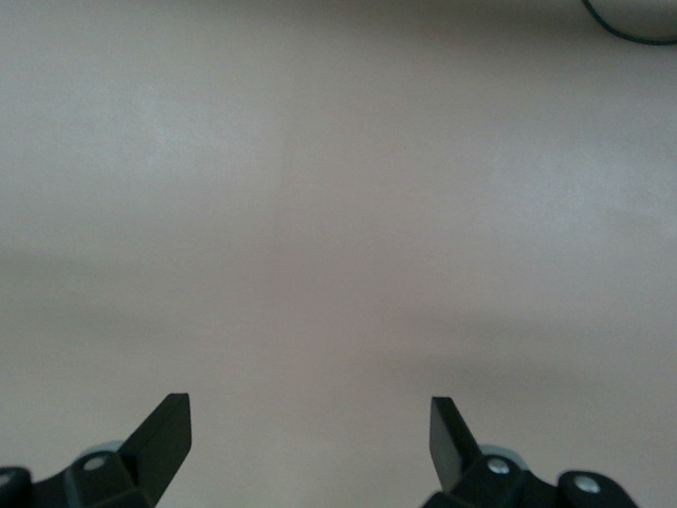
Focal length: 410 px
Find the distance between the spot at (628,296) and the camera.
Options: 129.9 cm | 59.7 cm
59.7 cm
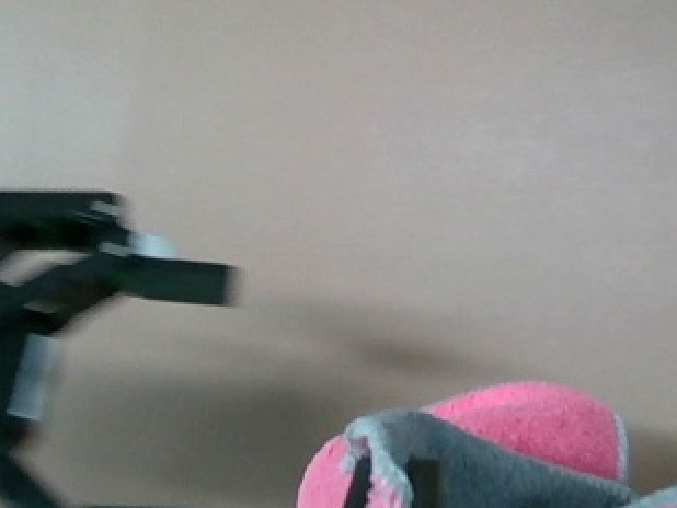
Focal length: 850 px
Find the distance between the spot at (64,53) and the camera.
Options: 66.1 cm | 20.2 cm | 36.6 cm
66.1 cm
